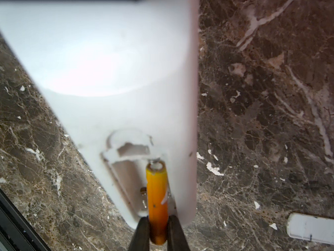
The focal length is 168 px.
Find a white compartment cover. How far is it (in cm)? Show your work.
Position in the image: (323, 229)
Edges: (322, 243), (326, 218)
Size in the image = √((326 − 322)² + (243 − 218)²) = 25 px
Real size ≈ 2.6 cm
Depth = focal length × real size / size in the image = 168 × 2.6 / 25 = 17.5 cm
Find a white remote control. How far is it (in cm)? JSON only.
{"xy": [113, 64], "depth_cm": 3.9}
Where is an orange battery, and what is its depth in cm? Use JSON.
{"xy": [157, 194], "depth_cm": 7.4}
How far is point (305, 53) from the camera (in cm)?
16.1
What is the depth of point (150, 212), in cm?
7.9
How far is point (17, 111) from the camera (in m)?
0.226
